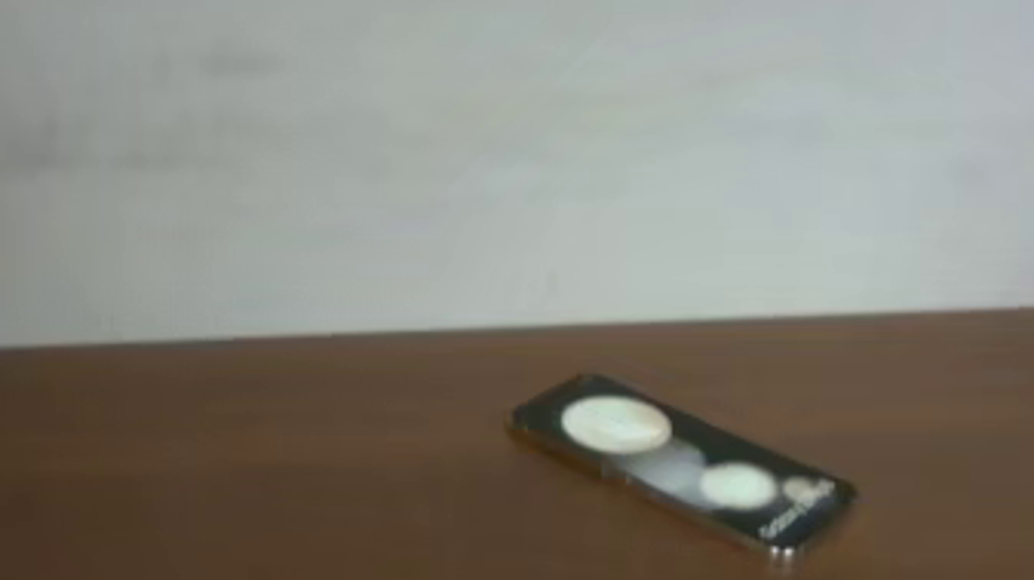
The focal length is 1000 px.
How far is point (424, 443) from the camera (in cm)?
51.8
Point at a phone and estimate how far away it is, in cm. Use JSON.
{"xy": [630, 440], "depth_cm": 50.4}
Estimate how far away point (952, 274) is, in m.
0.646
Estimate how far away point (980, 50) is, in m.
0.580
